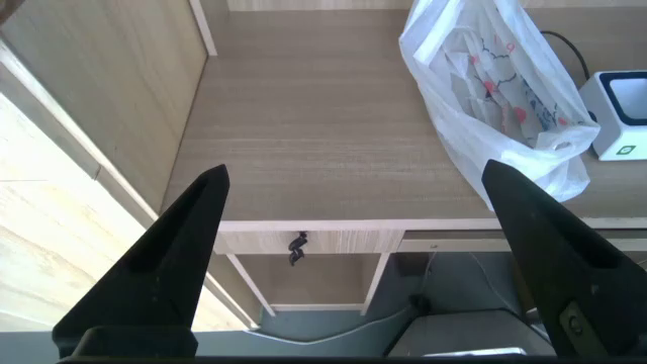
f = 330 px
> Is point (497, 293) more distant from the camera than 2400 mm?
No.
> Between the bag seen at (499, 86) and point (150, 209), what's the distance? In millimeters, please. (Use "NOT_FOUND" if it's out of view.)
517
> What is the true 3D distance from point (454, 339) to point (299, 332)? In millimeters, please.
454
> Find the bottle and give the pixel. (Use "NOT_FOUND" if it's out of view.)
NOT_FOUND
